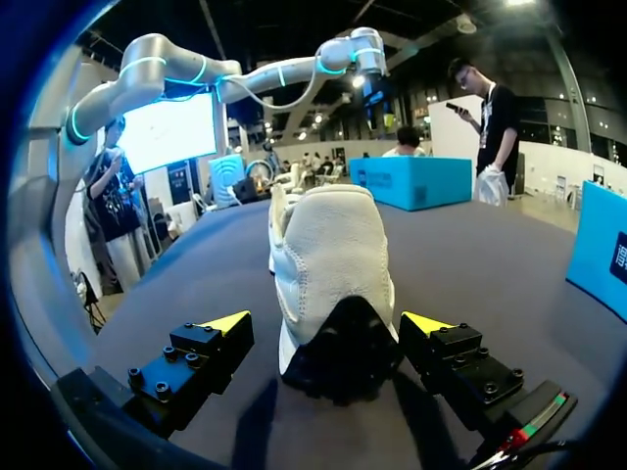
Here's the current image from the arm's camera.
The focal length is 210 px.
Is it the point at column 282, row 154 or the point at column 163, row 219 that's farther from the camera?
the point at column 282, row 154
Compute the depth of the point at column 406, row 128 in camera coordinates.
141 centimeters
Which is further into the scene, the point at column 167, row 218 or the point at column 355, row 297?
the point at column 167, row 218
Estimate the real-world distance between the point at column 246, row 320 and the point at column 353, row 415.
9 centimeters
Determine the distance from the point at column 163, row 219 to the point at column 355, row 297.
395 centimeters
